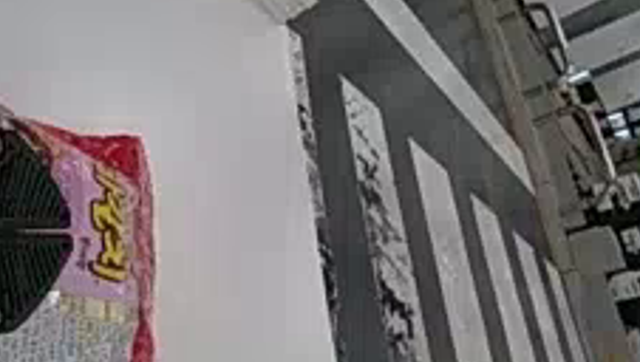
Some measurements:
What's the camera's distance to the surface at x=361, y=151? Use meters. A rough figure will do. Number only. 2.8
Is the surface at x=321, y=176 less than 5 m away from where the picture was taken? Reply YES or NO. YES
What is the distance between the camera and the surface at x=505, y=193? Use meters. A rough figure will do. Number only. 5.3
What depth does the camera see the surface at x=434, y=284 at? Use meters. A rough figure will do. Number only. 3.0
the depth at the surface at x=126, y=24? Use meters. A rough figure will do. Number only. 0.4
